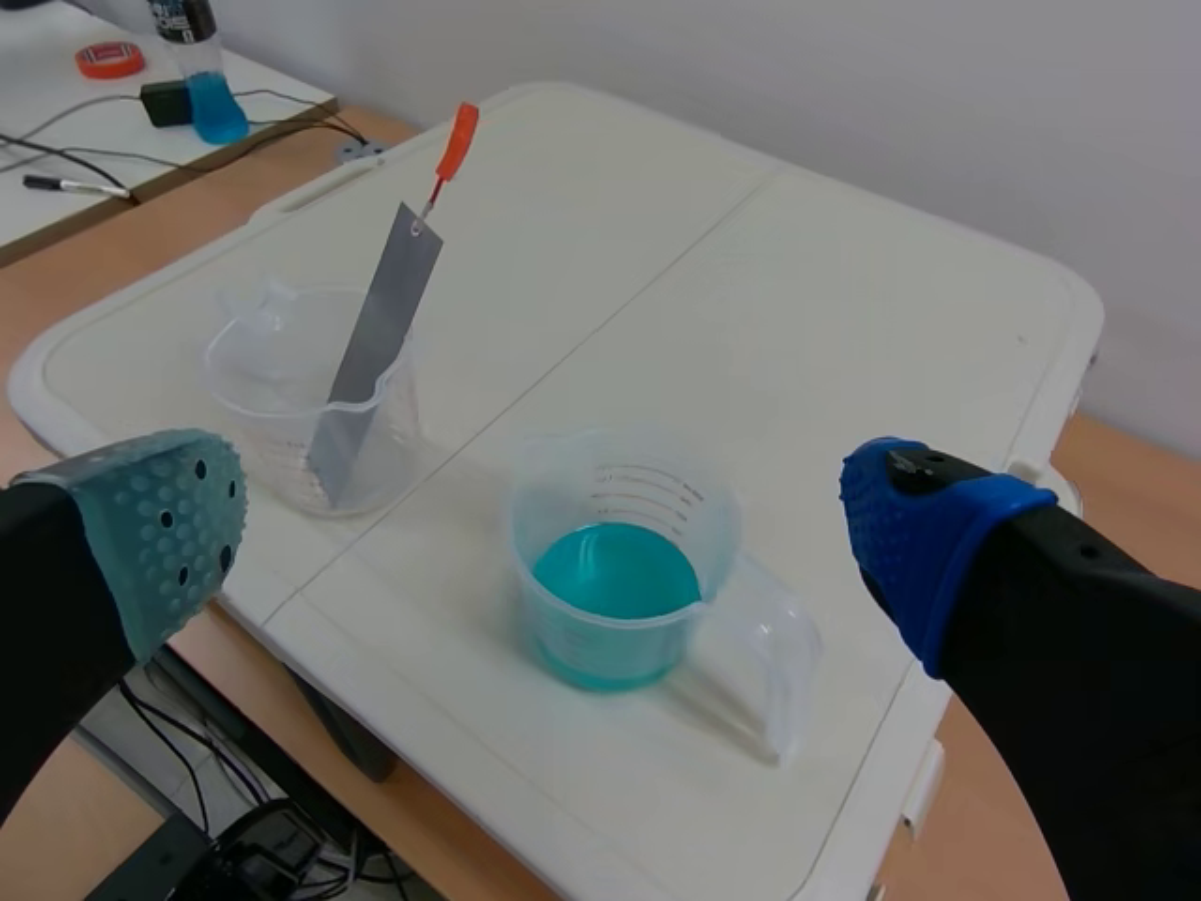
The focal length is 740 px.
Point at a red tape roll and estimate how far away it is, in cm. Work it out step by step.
Location: (111, 61)
Edge pixels: (76, 61), (145, 61)
Size in pixels = 145 - 76 = 69 px
Real size ≈ 10.0 cm
Depth = focal length × real size / size in pixels = 740 × 10.0 / 69 = 107.2 cm
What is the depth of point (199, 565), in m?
0.102
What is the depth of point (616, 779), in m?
0.308
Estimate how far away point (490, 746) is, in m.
0.314
